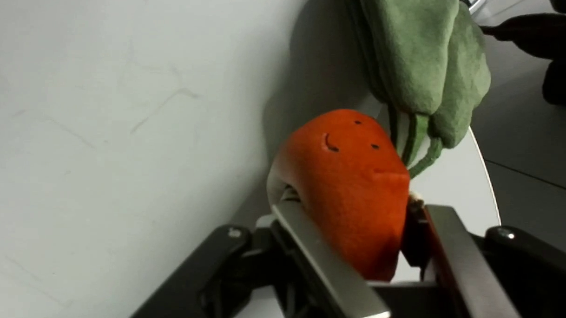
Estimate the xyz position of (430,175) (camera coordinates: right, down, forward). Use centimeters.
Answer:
(10.0, 1.1, 23.1)

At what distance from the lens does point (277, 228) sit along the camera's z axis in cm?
12.1

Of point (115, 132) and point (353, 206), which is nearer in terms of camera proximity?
point (353, 206)

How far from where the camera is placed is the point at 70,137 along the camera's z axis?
0.17m

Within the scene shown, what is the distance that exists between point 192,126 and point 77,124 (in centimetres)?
5.6

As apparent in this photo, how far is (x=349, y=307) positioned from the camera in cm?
7.3

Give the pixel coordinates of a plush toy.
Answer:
(345, 185)

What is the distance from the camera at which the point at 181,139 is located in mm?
188

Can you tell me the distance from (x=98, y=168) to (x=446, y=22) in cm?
18.9

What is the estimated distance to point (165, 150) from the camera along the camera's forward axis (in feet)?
0.62

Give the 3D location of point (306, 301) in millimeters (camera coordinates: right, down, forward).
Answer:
(7, 40, 97)

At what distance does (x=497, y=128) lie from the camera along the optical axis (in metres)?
0.91

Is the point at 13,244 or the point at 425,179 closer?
the point at 13,244

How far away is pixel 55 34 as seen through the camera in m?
0.16

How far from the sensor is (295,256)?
0.10m

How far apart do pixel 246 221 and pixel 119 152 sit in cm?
8.3

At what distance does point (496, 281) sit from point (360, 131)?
0.07 metres

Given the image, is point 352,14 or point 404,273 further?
point 404,273
